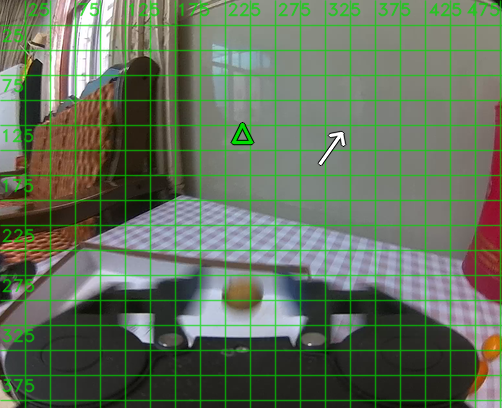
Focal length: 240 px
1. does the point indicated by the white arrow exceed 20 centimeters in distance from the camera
Yes
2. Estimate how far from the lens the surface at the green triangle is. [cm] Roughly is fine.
56 centimeters
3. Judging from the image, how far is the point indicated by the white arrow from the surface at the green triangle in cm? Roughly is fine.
23 centimeters
